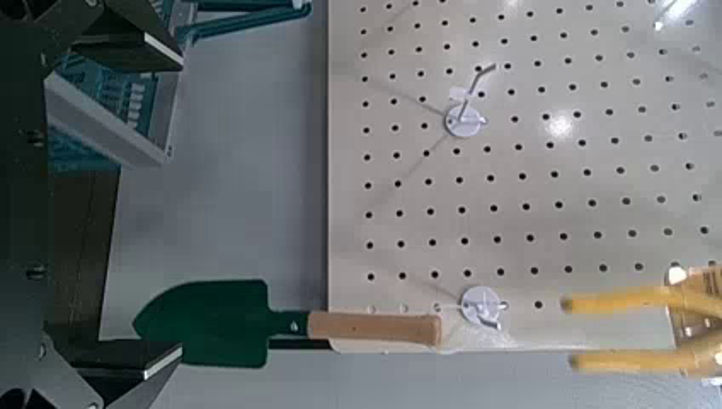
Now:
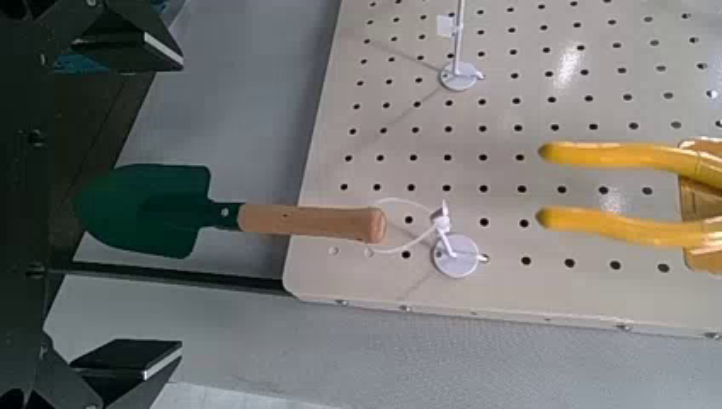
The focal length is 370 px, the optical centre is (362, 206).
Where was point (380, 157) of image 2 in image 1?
[399, 212]
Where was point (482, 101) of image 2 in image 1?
[487, 148]
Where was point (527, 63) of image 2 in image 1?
[525, 106]
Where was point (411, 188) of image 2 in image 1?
[432, 243]
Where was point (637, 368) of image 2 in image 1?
[623, 376]
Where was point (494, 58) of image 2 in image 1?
[494, 99]
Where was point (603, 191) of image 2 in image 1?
[597, 236]
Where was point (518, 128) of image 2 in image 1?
[522, 177]
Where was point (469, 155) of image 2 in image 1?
[481, 207]
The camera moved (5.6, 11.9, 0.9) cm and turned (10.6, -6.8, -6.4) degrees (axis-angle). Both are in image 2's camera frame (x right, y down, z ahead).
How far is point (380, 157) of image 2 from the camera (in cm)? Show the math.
Same point in image 1: (399, 212)
Lens distortion: small
Without the rotation = (399, 212) rotated by (-10.6, 6.8, 6.4) degrees = (441, 289)
Shift in y = 289 - 157 = 132 px
Pixels from centre = 289 - 206 = 83 px
Depth = (focal length · move down - pixels from centre · move ahead) / shift = (370 · 11.9 - 83 · 0.9) / 132 = (4403 - 74.7) / 132 = 4328.3 / 132 = 32.8 cm
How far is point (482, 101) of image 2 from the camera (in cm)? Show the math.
Same point in image 1: (487, 148)
Lens distortion: small
Without the rotation = (487, 148) rotated by (-10.6, 6.8, 6.4) degrees = (539, 233)
Shift in y = 233 - 101 = 132 px
Pixels from centre = 233 - 206 = 27 px
Depth = (focal length · move down - pixels from centre · move ahead) / shift = (370 · 11.9 - 27 · 0.9) / 132 = (4403 - 24.3) / 132 = 4378.7 / 132 = 33.2 cm
